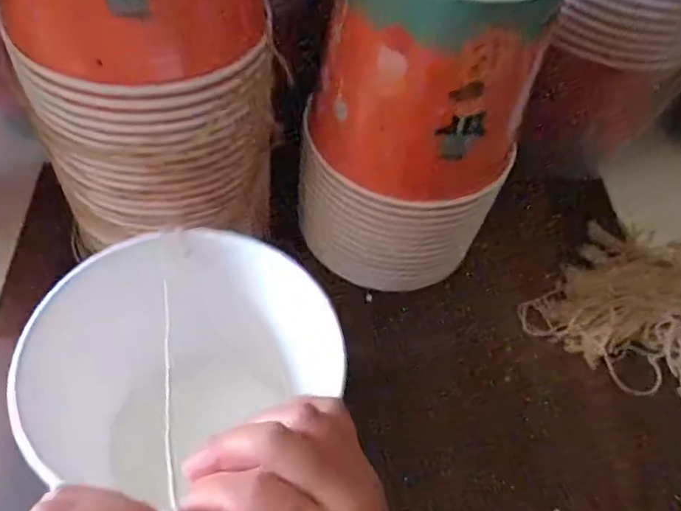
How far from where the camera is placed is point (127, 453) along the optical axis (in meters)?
0.292

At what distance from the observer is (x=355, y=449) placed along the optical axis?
230 millimetres

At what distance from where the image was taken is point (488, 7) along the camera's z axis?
307 millimetres

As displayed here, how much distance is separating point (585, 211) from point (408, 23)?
0.961 ft

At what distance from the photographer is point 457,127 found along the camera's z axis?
356 millimetres

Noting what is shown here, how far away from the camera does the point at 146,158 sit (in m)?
0.345

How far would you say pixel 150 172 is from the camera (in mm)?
351

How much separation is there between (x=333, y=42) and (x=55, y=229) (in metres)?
0.303

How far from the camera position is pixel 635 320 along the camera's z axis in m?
0.467

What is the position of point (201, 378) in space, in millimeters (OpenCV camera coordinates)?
(-92, 81, 338)

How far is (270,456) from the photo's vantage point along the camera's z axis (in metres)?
0.202

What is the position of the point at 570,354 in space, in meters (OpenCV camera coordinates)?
(0.190, 0.086, 0.464)

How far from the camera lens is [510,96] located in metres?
0.361

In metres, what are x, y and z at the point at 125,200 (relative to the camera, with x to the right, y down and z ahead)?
(-0.151, -0.036, 0.371)
